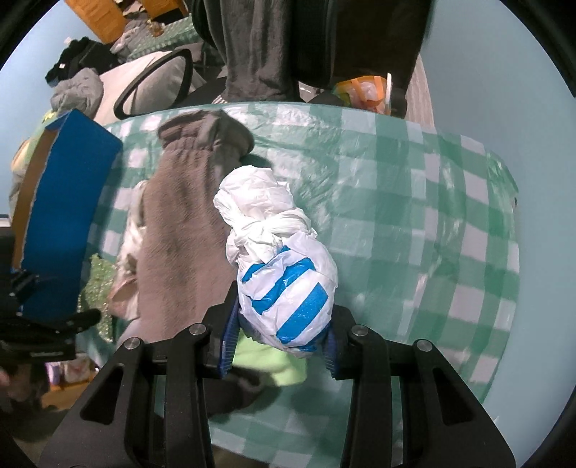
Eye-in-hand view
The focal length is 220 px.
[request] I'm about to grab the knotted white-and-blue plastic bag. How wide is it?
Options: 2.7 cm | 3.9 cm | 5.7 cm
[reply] 3.9 cm
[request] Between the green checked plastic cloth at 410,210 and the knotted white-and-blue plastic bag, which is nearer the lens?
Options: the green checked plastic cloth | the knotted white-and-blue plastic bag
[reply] the knotted white-and-blue plastic bag
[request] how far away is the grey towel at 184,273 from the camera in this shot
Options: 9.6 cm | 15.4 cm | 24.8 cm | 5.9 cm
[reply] 15.4 cm
